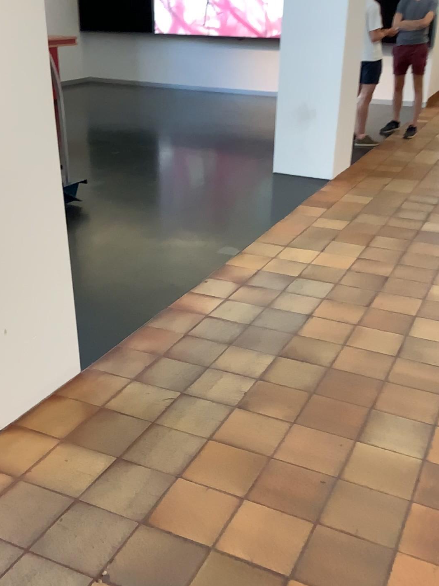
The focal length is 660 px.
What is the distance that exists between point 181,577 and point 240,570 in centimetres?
17

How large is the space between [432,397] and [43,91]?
1981mm

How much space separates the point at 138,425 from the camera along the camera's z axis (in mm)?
2573

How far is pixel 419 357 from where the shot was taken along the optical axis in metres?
3.11

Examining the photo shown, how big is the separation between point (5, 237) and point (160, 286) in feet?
5.01

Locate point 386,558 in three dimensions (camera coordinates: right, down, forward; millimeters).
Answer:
(505, 805, 1963)

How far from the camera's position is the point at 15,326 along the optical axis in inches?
99.2

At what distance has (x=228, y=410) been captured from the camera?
268 centimetres

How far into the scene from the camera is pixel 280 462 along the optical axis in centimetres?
237

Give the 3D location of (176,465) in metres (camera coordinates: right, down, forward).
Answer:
(-0.16, 0.62, 2.35)

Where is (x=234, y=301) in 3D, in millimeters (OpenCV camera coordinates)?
(84, 51, 3665)

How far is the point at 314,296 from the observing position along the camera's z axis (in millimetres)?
3754

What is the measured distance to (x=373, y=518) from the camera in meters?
2.12

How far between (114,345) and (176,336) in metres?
0.31

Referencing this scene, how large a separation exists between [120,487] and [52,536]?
0.30 metres

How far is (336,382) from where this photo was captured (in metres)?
2.89

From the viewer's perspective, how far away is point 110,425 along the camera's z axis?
257 centimetres

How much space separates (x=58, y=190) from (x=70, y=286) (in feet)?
3.75
